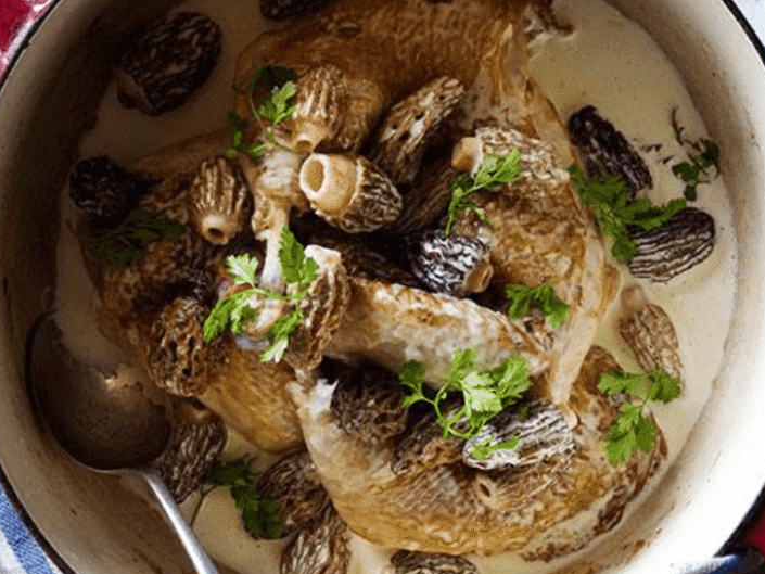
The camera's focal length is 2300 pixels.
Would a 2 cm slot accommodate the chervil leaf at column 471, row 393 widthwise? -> No
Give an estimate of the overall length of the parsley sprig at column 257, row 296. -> It measures roughly 4.5 cm.
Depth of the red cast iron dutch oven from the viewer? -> Maybe 81.5 cm.
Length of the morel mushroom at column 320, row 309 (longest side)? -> Maybe 4.1 cm.
